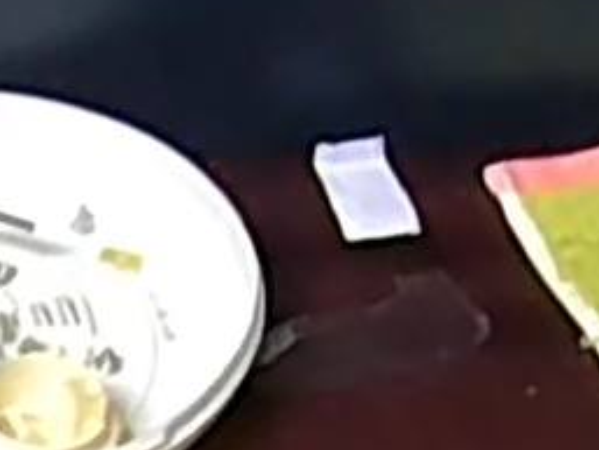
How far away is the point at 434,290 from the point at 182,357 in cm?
10.3

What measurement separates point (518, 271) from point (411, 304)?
0.05m

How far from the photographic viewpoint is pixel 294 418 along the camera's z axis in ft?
1.80

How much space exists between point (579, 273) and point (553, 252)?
1.2cm

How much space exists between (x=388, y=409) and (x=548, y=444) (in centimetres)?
5.2

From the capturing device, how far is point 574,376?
1.914 ft

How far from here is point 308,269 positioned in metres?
0.61

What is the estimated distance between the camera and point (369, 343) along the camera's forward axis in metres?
0.58

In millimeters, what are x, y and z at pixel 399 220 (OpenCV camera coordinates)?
(37, -2, 639)

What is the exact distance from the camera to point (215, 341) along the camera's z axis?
56.1 cm

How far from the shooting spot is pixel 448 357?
1.897ft

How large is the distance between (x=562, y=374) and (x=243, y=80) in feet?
0.56

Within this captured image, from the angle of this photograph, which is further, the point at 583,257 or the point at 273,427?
the point at 583,257

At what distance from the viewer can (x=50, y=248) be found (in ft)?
1.93

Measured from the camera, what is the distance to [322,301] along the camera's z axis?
0.60 metres

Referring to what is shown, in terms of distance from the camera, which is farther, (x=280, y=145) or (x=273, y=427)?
(x=280, y=145)

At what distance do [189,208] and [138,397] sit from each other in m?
0.10

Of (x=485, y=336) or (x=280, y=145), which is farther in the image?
(x=280, y=145)

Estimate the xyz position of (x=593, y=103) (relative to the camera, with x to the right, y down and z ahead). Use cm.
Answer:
(12.4, -5.2, 73.1)

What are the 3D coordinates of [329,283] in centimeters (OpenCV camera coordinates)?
(1.1, 2.1, 60.7)

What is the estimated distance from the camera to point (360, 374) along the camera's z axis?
0.57 m
